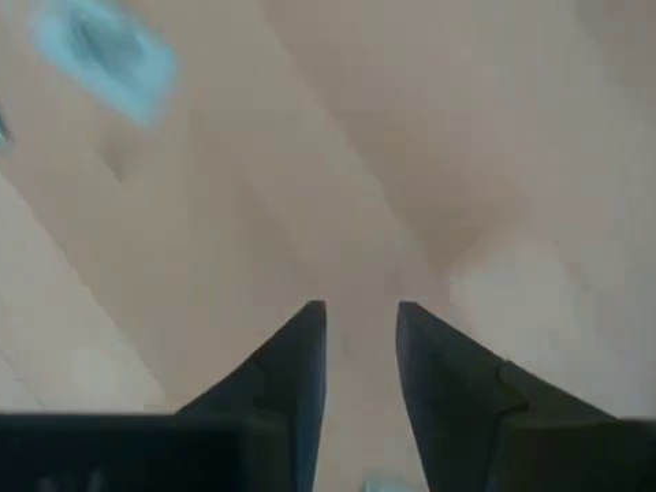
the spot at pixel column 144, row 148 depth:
188 mm
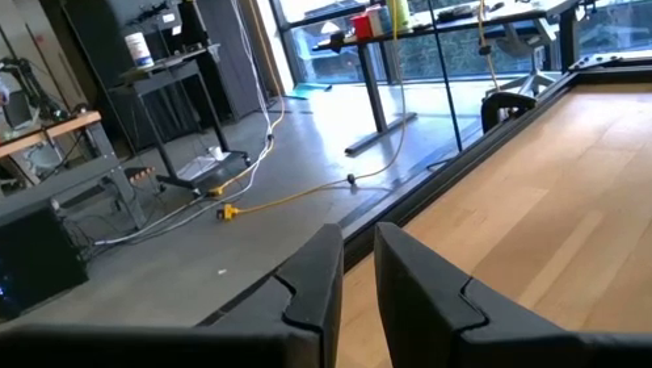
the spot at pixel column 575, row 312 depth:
306 mm
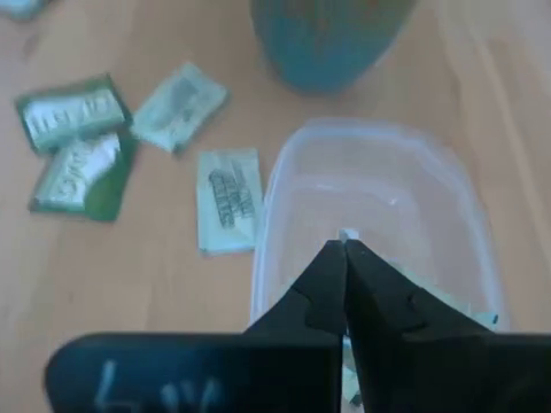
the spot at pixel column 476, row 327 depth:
58 mm
